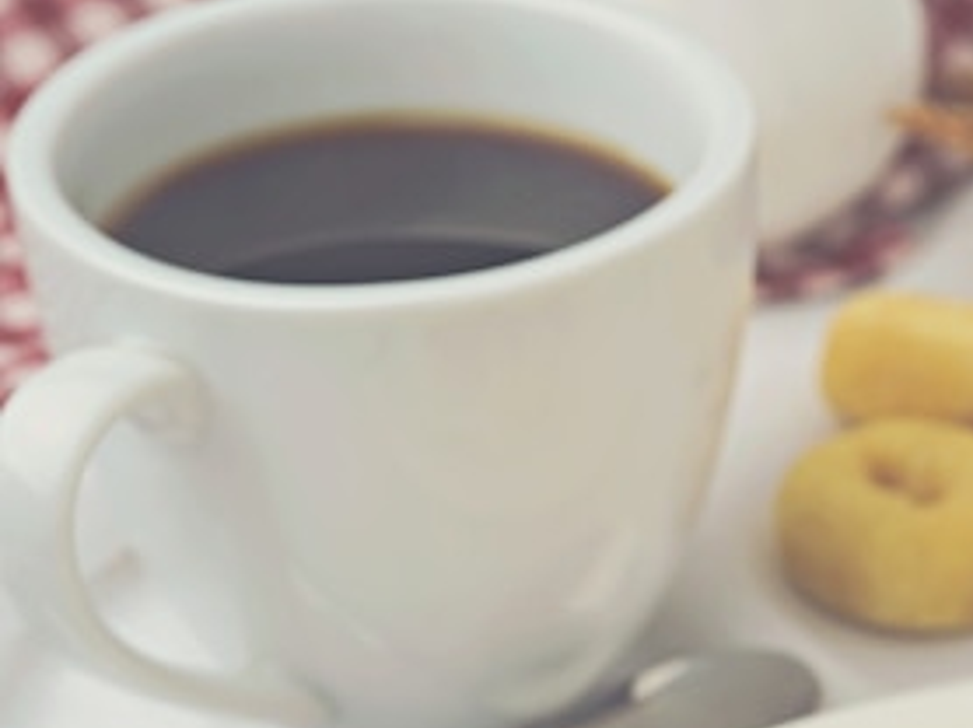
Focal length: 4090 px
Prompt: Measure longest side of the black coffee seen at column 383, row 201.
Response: 7.6 cm

